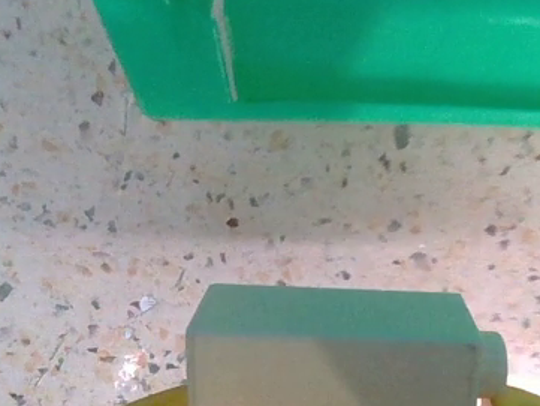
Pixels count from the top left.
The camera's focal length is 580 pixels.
Input: Which one is more in the foreground, the point at 400,268 or the point at 452,355?
Output: The point at 452,355.
Input: The point at 409,78 or the point at 316,252, farther from camera?
Output: The point at 316,252.
Input: Give an estimate of the distance between the point at 326,182 and the point at 409,78.
Output: 4.7 cm.
